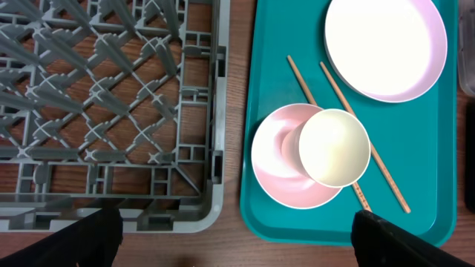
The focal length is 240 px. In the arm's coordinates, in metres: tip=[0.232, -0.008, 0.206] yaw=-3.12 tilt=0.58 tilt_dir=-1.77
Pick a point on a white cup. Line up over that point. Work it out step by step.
White cup: pixel (334, 147)
Spot straight below the gripper: (218, 187)
Offset right in the picture: about 0.118 m
Offset up in the picture: about 0.037 m
Picture right, in the arm's axes = (cos(yaw), sin(yaw)) = (cos(-3.12), sin(-3.12)) = (-1.000, -0.022)
Picture up, in the arm's axes = (-sin(yaw), cos(yaw)) = (0.022, -1.000)
Move = offset right * picture right + offset up * picture up = 0.118 * (-1.000, -0.022) + 0.037 * (0.022, -1.000) = (-0.117, -0.040) m
Target = tip + move = (0.232, -0.008) + (-0.117, -0.040) = (0.115, -0.048) m
Length of the move = sqrt((-0.117)^2 + (-0.040)^2) = 0.124 m
Lined up to begin with (within 0.02 m)? 0.124 >= 0.02, so no
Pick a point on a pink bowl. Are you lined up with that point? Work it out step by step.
Pink bowl: pixel (276, 170)
Spot straight below the gripper: (218, 187)
Offset right in the picture: about 0.079 m
Offset up in the picture: about 0.010 m
Picture right, in the arm's axes = (cos(yaw), sin(yaw)) = (cos(-3.12), sin(-3.12)) = (-1.000, -0.022)
Picture up, in the arm's axes = (-sin(yaw), cos(yaw)) = (0.022, -1.000)
Move = offset right * picture right + offset up * picture up = 0.079 * (-1.000, -0.022) + 0.010 * (0.022, -1.000) = (-0.079, -0.012) m
Target = tip + move = (0.232, -0.008) + (-0.079, -0.012) = (0.153, -0.020) m
Length of the move = sqrt((-0.079)^2 + (-0.012)^2) = 0.080 m
Lined up (within 0.02 m)? 0.080 >= 0.02, so no
